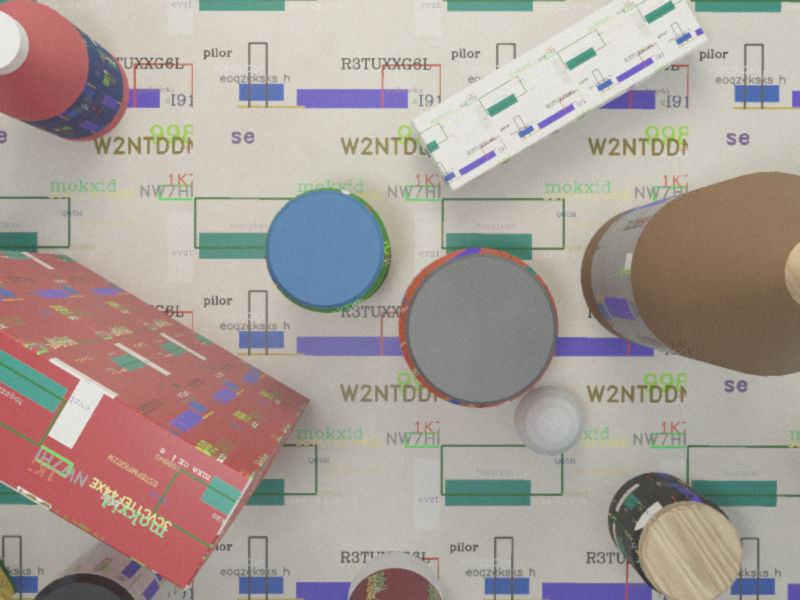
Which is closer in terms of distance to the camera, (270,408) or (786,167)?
(270,408)

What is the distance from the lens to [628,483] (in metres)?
0.71

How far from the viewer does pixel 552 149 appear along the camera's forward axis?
71.4cm

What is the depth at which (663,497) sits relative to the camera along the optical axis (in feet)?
2.10

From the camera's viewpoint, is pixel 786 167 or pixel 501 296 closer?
pixel 501 296

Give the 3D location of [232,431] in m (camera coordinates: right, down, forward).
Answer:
(-0.074, 0.058, 0.495)

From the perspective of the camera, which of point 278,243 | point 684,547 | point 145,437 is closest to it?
point 145,437

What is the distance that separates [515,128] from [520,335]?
0.14 m

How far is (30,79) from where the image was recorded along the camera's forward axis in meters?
0.58

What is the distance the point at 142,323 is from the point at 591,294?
266 mm

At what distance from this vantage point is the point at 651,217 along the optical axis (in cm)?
56.1

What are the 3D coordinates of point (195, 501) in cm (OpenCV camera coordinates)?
(-7.9, 7.8, 43.5)

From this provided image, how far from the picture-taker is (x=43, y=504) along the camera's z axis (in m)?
0.43

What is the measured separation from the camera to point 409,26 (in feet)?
2.34

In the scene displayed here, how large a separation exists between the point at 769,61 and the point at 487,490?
32.6 cm

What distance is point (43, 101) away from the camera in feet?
1.96

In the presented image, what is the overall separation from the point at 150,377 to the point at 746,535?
1.352 feet

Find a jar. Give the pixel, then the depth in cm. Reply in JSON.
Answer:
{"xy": [327, 250], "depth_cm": 57.9}
